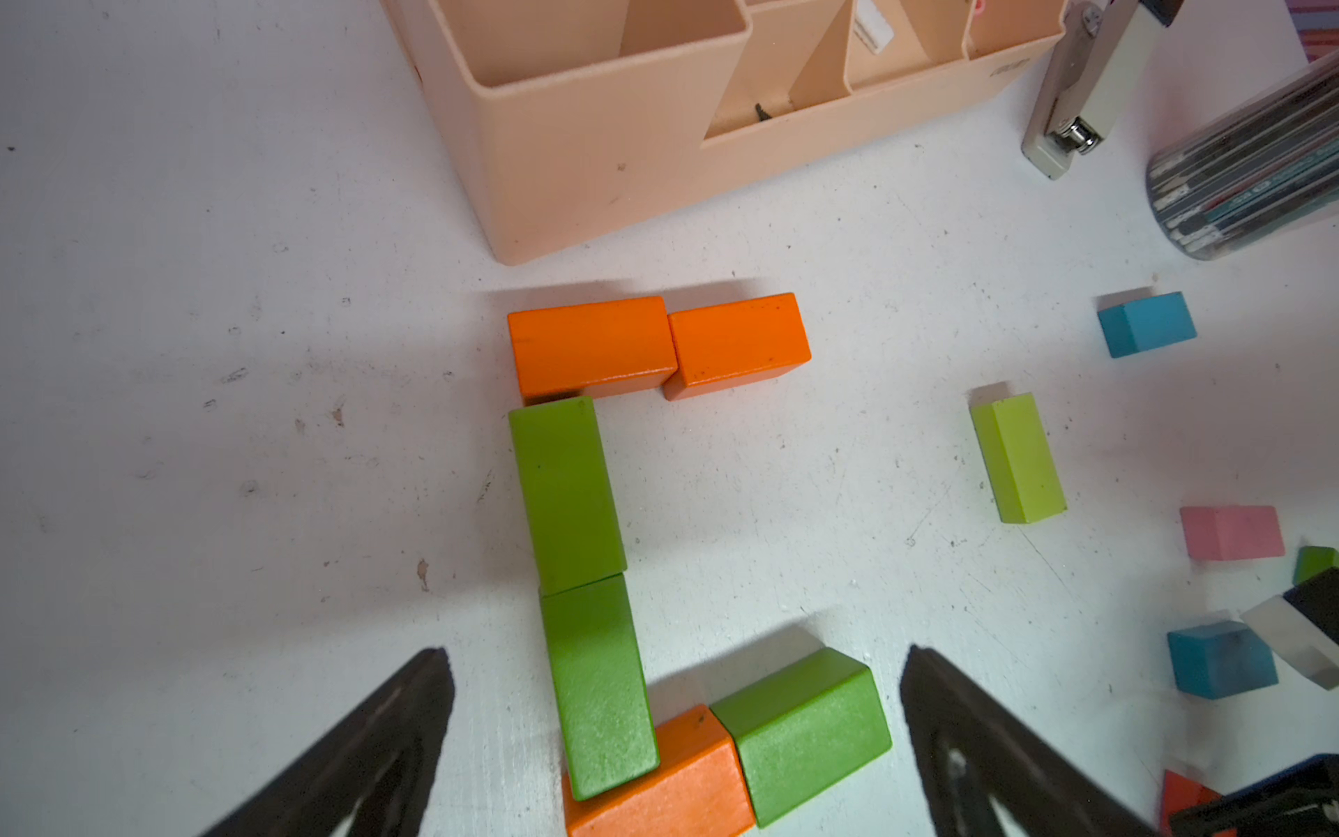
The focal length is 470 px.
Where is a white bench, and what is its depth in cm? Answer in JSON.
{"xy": [217, 361], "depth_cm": 16.2}
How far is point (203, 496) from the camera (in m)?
0.154
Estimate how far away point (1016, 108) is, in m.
0.302
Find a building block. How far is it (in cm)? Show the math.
Location: (565, 494)
Edges: (525, 504), (610, 487)
Apparent span = √((610 - 525)² + (504 - 487)²) = 87 px
Actual span ≈ 2.9 cm
Distance from the camera = focal length × actual span / apparent span = 470 × 2.9 / 87 = 15.7 cm
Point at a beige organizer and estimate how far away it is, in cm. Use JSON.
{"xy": [578, 166], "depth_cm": 15.0}
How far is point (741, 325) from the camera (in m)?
0.187
